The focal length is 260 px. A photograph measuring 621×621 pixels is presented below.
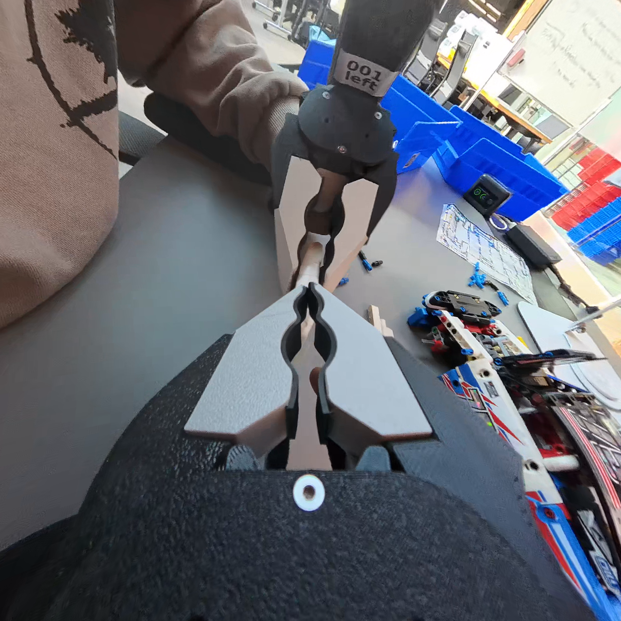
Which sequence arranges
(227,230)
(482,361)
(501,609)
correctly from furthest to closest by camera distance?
(227,230) → (482,361) → (501,609)

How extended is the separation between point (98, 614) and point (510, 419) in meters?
0.23

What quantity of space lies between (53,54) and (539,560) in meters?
0.27

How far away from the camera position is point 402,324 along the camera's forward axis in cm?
27.1

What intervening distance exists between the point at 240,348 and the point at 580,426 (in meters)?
0.23

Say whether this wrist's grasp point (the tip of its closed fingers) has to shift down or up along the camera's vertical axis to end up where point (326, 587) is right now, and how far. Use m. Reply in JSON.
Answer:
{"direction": "down", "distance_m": 0.056}

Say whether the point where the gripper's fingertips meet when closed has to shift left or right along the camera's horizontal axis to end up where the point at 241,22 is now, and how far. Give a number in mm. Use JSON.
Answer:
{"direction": "left", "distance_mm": 68}

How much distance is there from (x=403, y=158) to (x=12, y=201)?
49.4 centimetres

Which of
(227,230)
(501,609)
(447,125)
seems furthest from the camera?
(447,125)

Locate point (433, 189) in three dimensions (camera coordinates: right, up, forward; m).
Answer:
(0.260, 0.256, 0.551)

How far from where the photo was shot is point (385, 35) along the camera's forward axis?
139 millimetres

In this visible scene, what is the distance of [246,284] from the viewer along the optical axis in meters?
0.22

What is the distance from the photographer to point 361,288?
278 millimetres

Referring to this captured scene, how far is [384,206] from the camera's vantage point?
0.625ft

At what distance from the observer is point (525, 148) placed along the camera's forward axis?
2.96 metres

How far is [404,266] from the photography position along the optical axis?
1.103 feet

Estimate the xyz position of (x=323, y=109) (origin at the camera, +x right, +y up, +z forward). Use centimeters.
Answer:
(1.0, 14.3, 18.5)

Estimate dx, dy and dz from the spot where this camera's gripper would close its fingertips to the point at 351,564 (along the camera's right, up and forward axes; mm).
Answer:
(7, -55, -111)

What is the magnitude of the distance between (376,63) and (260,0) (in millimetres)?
5677

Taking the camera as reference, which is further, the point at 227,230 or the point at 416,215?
the point at 416,215

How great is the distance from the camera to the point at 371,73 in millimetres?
169

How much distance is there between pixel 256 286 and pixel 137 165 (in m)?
0.17

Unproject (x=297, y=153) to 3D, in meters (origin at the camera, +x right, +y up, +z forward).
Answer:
(-0.009, 0.110, 0.183)

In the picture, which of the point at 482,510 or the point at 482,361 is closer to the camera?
the point at 482,510

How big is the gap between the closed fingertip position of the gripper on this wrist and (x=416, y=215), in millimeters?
370

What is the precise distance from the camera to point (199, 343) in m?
0.18
